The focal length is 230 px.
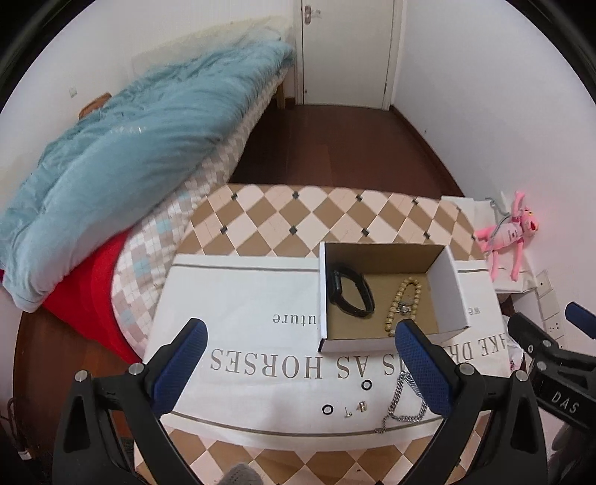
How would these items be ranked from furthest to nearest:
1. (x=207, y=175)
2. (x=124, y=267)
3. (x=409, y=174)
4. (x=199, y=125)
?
(x=409, y=174) > (x=207, y=175) > (x=199, y=125) > (x=124, y=267)

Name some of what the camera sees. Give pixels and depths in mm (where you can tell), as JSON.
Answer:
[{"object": "wooden bead bracelet", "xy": [402, 303]}, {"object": "black wristband", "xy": [350, 294], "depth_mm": 310}, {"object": "checkered table", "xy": [298, 216], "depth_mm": 400}, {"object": "open cardboard box", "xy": [325, 299]}, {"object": "thick silver chain", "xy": [404, 404]}, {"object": "blue duvet", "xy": [123, 149], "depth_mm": 290}]

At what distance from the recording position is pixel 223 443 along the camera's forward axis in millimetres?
195

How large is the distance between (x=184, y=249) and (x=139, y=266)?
8.7 centimetres

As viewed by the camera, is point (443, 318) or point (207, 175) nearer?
point (443, 318)

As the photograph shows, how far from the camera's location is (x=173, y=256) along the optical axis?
0.364 meters

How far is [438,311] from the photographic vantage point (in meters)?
0.279

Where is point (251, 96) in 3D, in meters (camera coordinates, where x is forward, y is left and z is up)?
(0.664, 0.171, 0.557)

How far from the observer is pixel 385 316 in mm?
290

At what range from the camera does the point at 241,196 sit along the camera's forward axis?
1.416 ft

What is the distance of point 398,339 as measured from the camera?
10.5cm

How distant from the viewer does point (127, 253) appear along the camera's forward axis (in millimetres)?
307

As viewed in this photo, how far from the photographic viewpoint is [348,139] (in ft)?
4.762

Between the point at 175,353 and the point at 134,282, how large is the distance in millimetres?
309

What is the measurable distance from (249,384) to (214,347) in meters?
0.067

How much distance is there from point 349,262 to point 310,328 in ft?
0.334

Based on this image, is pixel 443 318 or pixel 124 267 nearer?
pixel 443 318

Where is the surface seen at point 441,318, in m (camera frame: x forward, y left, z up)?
(0.269, -0.199, -0.091)
